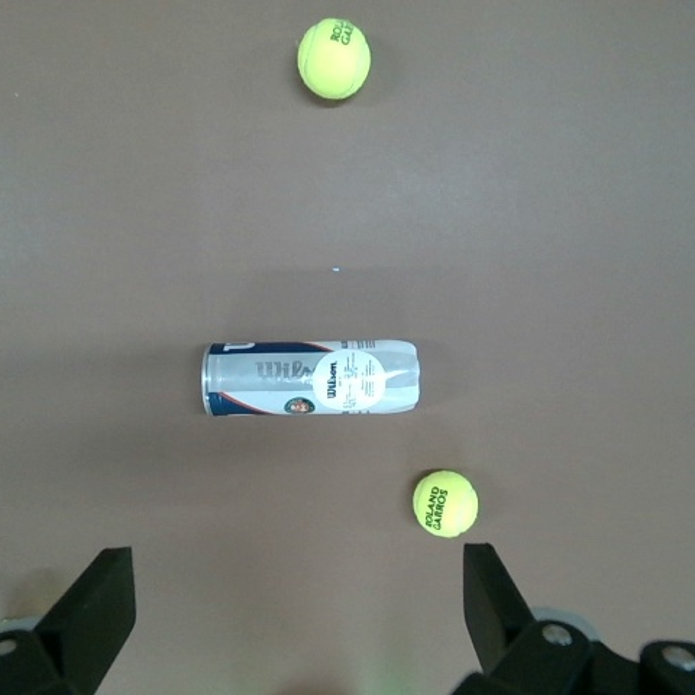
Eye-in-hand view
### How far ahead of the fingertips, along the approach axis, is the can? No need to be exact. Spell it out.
Thirty-eight centimetres.

